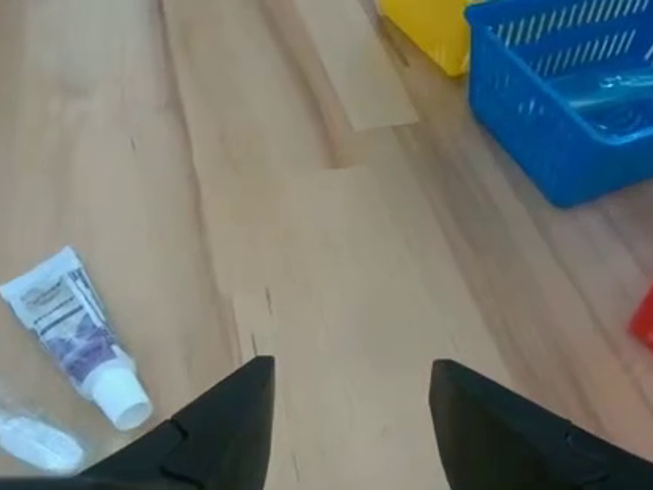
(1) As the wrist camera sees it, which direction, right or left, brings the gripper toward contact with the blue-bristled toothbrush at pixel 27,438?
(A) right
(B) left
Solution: B
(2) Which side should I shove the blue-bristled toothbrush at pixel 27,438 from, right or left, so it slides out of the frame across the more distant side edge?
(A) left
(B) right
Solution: A
